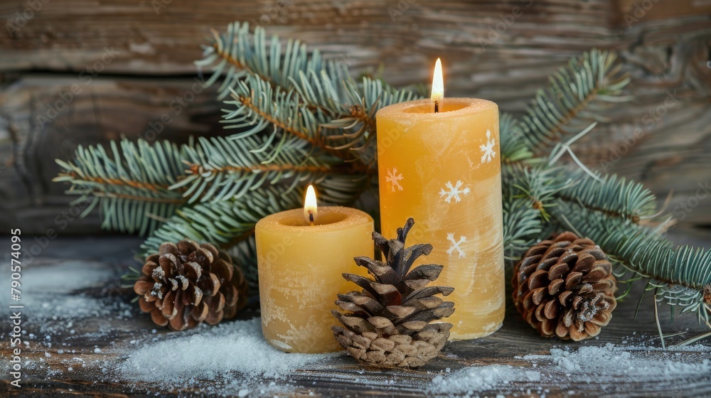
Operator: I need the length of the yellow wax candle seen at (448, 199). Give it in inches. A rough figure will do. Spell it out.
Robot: Five inches
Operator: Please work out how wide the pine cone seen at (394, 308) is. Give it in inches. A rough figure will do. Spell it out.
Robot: Two inches
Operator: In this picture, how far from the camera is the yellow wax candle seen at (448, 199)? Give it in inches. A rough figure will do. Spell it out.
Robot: Twenty-one inches
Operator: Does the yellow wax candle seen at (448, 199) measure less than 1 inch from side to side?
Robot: Nope
